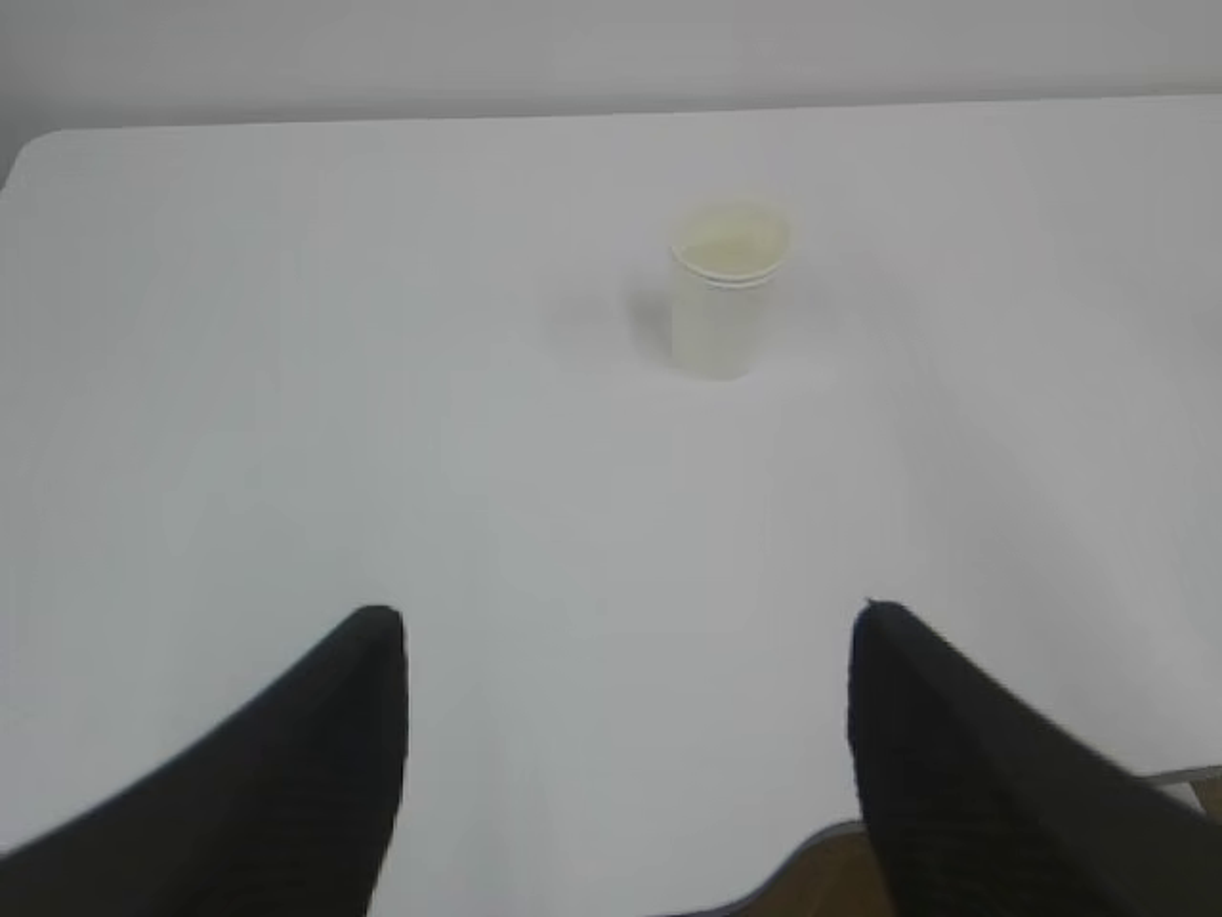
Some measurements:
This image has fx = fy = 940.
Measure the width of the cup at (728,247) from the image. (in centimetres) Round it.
6
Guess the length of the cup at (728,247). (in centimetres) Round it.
10
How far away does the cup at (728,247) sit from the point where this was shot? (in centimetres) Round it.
53
